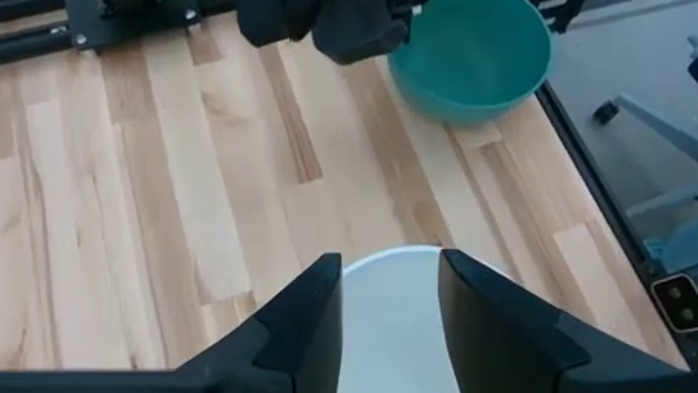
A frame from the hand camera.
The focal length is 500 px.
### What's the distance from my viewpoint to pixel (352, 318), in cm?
27.3 cm

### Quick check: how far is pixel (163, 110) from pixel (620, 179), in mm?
1321 mm

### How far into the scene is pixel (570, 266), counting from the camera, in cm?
43.6 cm

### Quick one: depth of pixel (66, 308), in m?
0.401 m

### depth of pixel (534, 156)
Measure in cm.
47.6 cm

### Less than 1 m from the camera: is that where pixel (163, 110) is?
Yep

